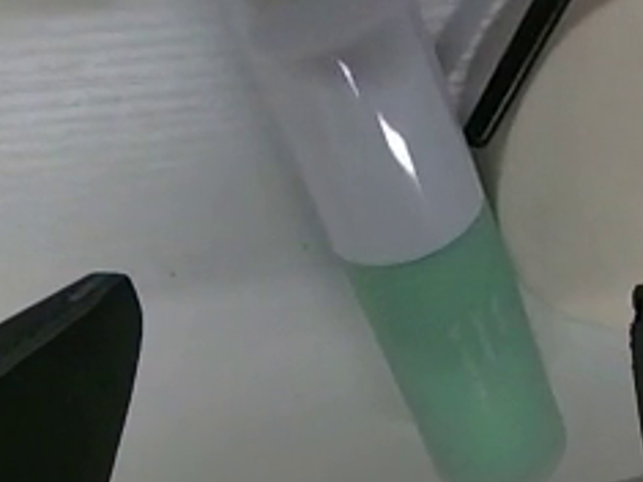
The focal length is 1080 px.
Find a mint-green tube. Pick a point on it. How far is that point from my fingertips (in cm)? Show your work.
Where the fingertips would meet: at (377, 305), depth ≈ 14.9 cm
Mint-green tube: at (450, 319), depth ≈ 20.6 cm
Ahead = object depth − fingertip depth = 20.6 − 14.9 = 5.7 cm
Right of the fingertips ≈ 1.2 cm
Down from the fingertips ≈ 0.9 cm
Distance = √(ahead² + right² + down²) = √(5.7² + 1.2² + 0.9²) = 5.9 cm
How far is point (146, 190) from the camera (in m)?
0.21
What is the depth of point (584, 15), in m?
0.20
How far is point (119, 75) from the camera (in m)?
0.20
